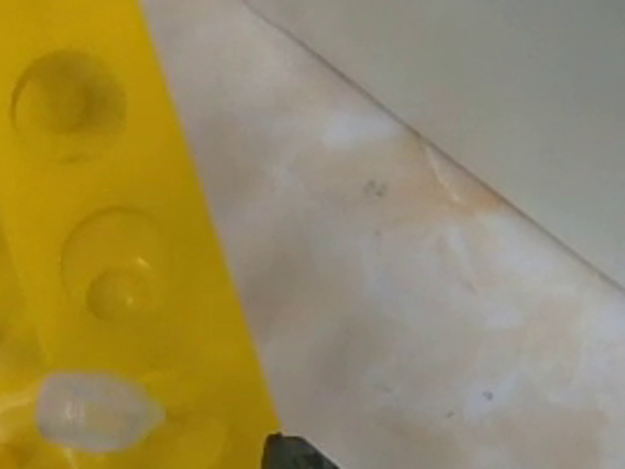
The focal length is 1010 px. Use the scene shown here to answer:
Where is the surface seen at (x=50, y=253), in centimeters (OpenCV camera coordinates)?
(-5.0, 0.3, 18.6)

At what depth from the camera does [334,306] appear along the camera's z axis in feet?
0.945

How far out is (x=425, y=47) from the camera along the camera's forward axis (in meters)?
0.242

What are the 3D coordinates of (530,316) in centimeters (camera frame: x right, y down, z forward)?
(6.0, 2.4, 29.9)

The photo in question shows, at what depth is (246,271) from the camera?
285 millimetres

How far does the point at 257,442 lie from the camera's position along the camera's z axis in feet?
0.614

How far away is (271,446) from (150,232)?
6.7 centimetres

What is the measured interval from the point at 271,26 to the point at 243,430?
0.477 ft

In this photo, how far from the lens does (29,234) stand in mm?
186

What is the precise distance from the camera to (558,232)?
0.290 m

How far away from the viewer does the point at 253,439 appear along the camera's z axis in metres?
0.187

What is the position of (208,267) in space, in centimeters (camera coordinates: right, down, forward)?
(-2.0, 0.6, 19.1)

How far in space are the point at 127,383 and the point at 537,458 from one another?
0.152m

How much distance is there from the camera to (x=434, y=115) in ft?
0.902

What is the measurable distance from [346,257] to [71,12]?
122mm

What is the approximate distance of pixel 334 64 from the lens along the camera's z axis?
0.949ft
